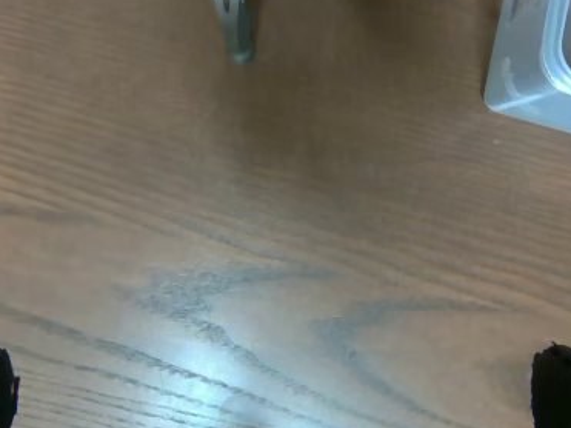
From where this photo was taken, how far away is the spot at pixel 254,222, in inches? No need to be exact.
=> 12 inches
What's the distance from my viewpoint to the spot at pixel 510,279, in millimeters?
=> 302 millimeters
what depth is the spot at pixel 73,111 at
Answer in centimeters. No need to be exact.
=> 30 centimeters
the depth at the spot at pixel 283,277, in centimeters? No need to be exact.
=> 30 centimeters
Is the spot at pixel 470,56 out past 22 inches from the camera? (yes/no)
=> no
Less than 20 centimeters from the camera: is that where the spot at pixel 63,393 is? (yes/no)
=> no
